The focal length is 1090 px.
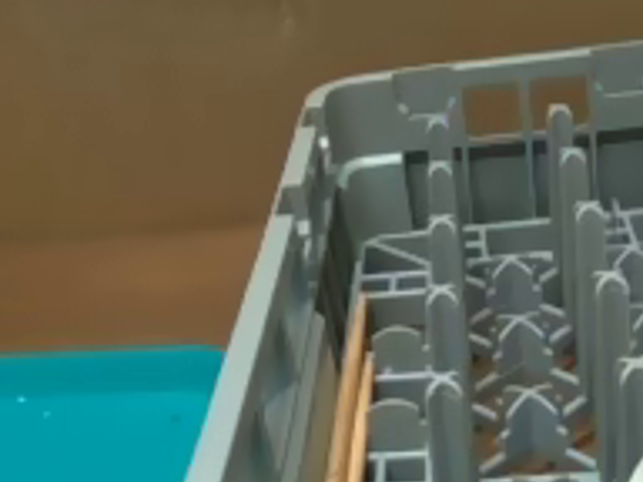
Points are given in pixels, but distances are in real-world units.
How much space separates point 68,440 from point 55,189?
0.24 meters

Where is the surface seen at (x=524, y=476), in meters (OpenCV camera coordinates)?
(0.072, 0.084, 0.385)

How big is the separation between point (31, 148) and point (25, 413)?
8.59 inches

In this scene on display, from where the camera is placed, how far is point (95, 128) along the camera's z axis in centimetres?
64.2

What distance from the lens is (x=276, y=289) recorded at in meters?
0.35

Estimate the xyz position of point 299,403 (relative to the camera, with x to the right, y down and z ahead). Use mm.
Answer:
(-7, 53, 353)

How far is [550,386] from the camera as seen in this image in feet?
1.38

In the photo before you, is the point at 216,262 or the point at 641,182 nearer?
the point at 641,182

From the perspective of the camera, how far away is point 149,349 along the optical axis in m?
0.53

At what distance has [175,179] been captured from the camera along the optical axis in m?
0.65

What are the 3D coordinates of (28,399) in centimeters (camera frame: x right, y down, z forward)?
(-13.5, 7.3, 49.8)

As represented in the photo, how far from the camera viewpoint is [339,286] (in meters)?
0.47

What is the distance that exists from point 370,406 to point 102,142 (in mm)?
294

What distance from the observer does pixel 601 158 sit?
1.748 feet

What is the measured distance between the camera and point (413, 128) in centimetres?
53.4

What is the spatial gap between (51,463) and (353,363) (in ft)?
0.43

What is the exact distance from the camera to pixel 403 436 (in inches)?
15.83

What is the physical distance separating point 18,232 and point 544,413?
0.41m

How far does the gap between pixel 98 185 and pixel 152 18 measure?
11.2 centimetres
